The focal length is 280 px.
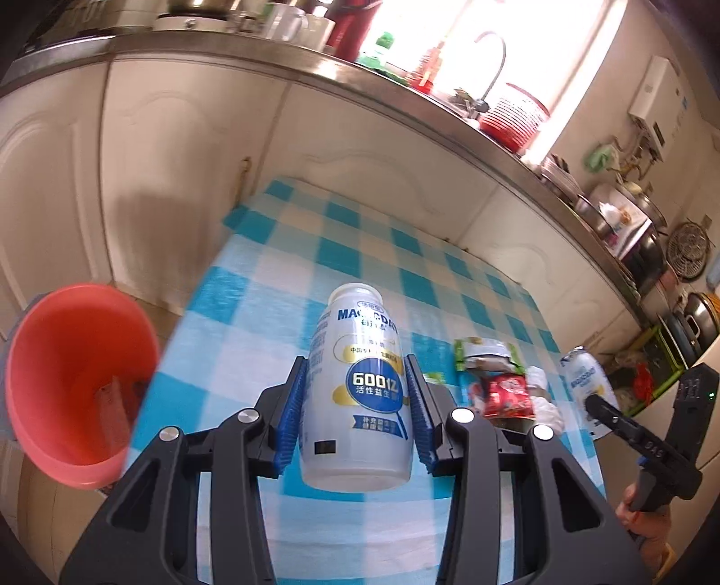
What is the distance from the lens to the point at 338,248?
336 mm

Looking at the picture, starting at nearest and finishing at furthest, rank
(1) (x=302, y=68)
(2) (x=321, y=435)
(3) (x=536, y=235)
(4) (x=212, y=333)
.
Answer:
(2) (x=321, y=435)
(4) (x=212, y=333)
(1) (x=302, y=68)
(3) (x=536, y=235)

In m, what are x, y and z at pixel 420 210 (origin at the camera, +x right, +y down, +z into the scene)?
(0.118, -0.153, 0.483)

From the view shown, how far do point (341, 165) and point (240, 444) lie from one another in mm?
445

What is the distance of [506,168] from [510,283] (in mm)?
264

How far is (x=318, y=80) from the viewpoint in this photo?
0.32 meters

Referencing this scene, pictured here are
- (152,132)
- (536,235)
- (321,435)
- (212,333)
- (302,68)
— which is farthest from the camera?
(536,235)

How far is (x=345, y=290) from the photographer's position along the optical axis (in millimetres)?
132

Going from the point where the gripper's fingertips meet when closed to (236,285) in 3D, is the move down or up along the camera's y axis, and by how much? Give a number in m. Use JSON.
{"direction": "up", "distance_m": 0.042}

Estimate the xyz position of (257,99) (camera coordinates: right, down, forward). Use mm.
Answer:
(-157, -311, 340)

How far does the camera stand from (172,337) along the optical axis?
0.540ft

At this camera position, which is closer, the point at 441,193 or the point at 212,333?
the point at 212,333

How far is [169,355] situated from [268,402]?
0.12 m

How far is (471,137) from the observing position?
36.1cm

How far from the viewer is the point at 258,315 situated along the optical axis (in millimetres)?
215

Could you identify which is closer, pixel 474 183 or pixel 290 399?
pixel 290 399

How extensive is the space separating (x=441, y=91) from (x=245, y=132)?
2.532 feet

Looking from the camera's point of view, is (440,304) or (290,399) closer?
(290,399)

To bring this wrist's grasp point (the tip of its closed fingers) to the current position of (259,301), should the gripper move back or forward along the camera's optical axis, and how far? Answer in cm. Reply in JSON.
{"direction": "forward", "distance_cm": 9.5}

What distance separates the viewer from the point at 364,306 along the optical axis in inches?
4.73

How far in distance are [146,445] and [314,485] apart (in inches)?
4.41

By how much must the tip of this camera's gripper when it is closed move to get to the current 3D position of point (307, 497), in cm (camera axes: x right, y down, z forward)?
(-2.9, 8.8, 0.2)

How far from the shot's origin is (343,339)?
106 mm

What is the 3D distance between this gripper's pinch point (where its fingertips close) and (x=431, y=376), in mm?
147

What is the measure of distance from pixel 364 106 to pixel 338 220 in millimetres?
191

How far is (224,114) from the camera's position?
13.84 inches

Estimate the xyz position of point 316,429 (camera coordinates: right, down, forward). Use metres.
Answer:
(-0.013, 0.045, 0.083)
